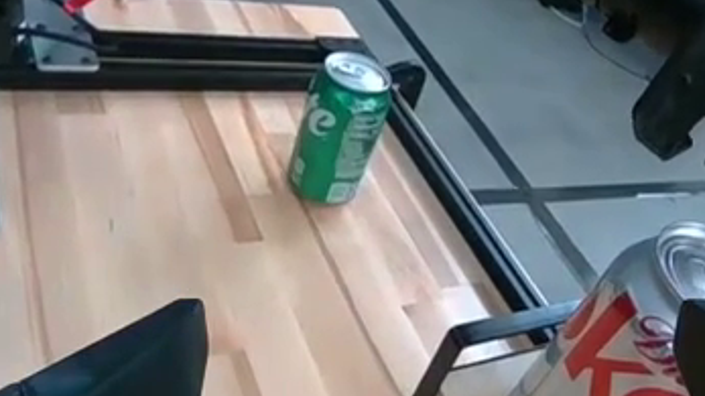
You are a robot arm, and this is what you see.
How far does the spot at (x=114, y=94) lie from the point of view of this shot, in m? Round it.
0.62 m

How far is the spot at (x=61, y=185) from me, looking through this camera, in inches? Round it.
20 in

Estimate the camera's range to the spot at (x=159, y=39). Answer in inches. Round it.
26 in

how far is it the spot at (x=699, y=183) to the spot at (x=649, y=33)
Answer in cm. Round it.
252 cm

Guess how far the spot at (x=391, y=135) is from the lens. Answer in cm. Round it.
69 cm

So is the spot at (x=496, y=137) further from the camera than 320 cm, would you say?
no

